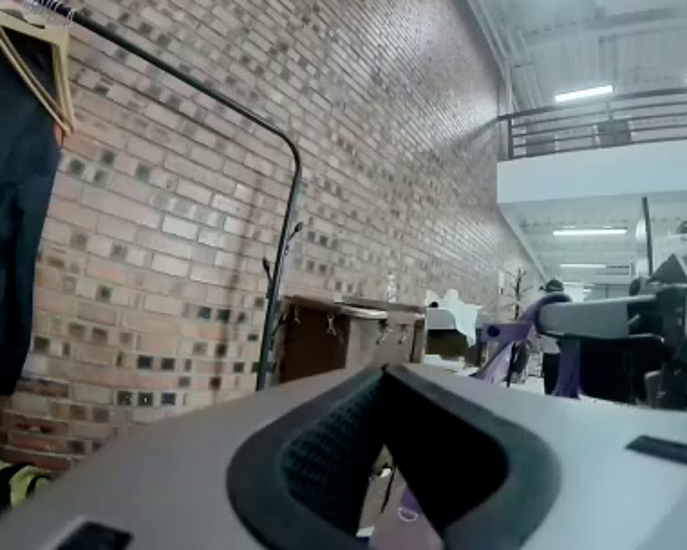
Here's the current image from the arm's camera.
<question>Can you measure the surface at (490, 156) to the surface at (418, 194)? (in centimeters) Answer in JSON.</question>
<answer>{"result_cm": 214.7}</answer>
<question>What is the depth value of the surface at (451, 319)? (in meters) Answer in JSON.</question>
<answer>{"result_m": 1.105}</answer>
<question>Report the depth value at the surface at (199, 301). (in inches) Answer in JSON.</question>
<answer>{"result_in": 34.9}</answer>
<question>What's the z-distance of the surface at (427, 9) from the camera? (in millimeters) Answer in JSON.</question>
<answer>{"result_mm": 1791}</answer>
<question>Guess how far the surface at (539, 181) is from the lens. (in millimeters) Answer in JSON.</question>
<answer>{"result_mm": 2877}</answer>
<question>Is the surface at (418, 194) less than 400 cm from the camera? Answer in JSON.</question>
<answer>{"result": true}</answer>
